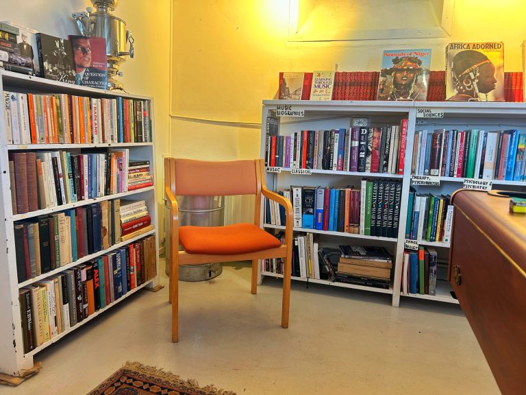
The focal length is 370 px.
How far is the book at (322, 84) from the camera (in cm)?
229.9
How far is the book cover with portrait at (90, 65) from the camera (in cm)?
173.3
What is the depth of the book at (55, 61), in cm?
156.6
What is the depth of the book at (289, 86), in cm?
237.1
